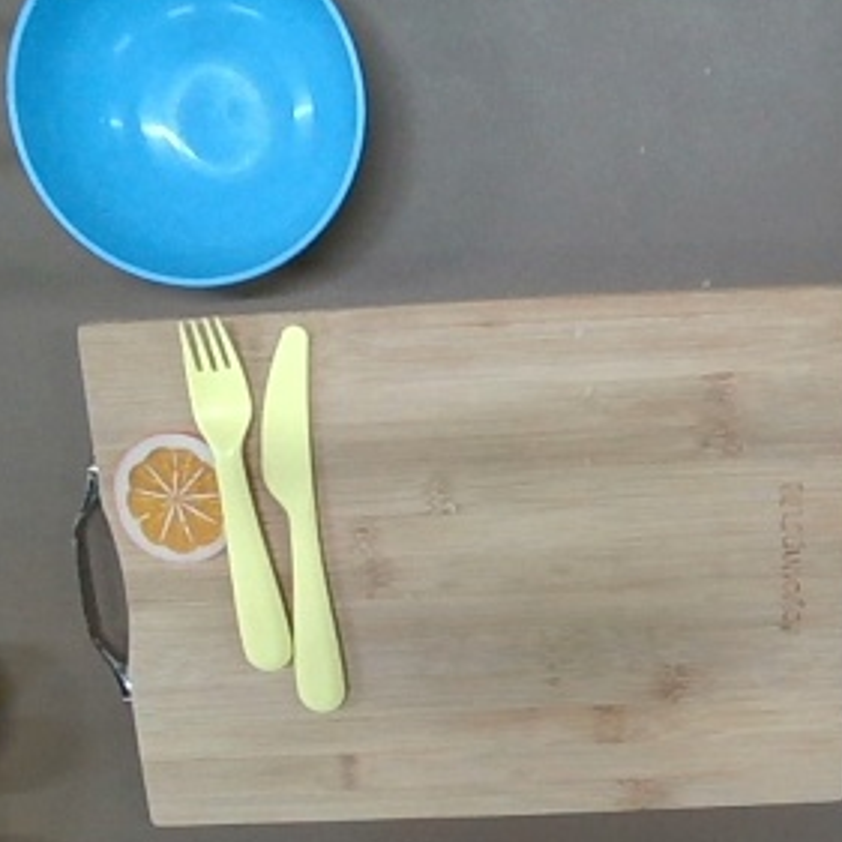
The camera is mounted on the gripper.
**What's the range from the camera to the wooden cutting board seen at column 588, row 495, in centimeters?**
50.8 cm

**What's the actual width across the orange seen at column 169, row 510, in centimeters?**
4.5 cm

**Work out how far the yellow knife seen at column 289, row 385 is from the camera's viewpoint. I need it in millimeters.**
497 mm

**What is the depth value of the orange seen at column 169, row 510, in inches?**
20.0 in

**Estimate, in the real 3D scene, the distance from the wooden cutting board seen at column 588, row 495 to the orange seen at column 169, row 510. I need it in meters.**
0.184 m

